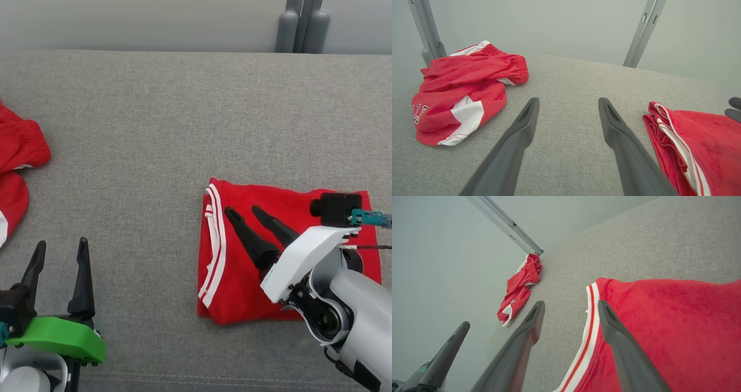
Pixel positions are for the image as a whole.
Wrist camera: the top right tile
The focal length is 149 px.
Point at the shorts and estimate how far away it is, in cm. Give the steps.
Location: (465, 80)
Endpoints: (415, 126), (506, 53)
Span in pixels = √((506 - 415)² + (126 - 53)²) = 117 px
Real span ≈ 18.0 cm
Distance = focal length · real span / span in pixels = 149 · 18.0 / 117 = 22.9 cm
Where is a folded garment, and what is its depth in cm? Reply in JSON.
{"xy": [717, 147], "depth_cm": 19.9}
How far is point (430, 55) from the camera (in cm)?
65.4
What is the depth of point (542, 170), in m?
0.178
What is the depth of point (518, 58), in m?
0.286
